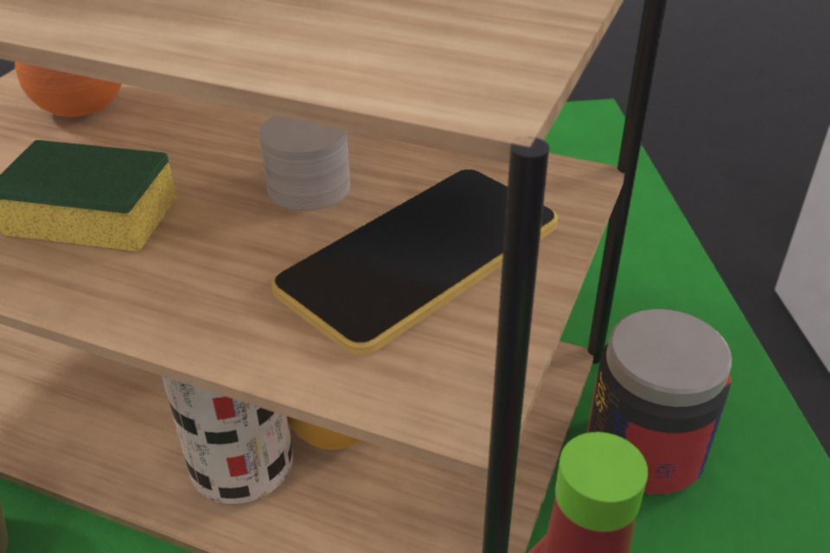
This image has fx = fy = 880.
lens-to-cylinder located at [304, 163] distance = 504 mm.
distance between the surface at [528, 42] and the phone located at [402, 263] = 173 mm.
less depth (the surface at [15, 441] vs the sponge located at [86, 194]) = The sponge located at [86, 194].
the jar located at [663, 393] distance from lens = 510 mm.
